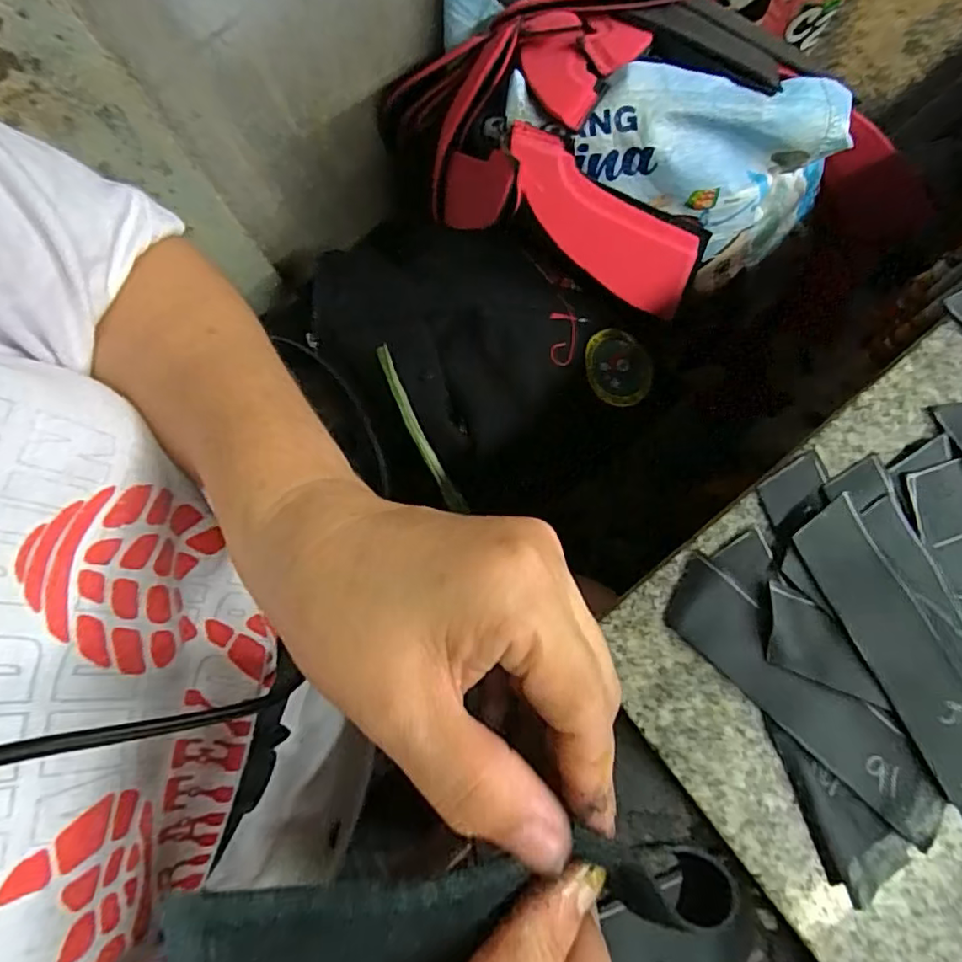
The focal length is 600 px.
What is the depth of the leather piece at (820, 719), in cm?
22.8
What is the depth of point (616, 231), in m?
0.425
